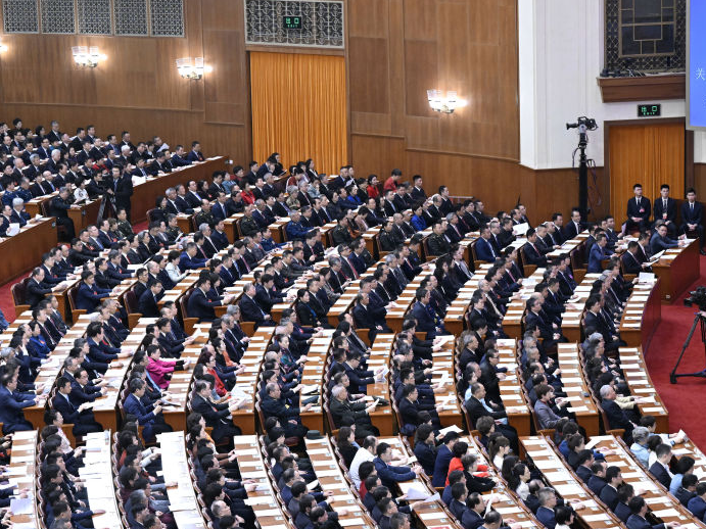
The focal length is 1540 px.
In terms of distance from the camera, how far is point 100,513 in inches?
538

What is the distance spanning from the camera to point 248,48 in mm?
30474

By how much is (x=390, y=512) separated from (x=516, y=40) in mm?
14551

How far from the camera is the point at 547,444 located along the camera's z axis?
15.3 m

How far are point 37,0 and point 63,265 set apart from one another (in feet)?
40.4

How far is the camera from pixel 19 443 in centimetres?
1552

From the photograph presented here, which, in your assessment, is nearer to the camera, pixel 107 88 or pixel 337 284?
pixel 337 284

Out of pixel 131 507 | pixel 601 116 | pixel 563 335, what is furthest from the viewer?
pixel 601 116

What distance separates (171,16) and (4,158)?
4824 millimetres

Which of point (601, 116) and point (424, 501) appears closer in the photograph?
point (424, 501)

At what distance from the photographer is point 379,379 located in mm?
17314

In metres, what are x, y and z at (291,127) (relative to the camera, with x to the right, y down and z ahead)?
(-1.21, -2.71, 30.47)

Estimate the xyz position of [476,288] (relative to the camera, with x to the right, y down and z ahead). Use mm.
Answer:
(1690, 328, 21029)

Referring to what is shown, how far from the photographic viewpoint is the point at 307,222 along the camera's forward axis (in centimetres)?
2541

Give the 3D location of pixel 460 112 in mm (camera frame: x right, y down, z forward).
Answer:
(1916, -2711, 27477)

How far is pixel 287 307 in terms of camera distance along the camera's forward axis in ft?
66.6

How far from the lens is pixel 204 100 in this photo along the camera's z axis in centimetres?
3140

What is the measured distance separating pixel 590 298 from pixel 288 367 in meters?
3.98

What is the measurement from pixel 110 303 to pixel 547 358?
5447 millimetres

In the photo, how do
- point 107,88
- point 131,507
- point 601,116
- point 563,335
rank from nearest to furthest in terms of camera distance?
point 131,507 < point 563,335 < point 601,116 < point 107,88

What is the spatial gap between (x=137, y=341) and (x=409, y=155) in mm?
10733

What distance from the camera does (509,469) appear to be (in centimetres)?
1410
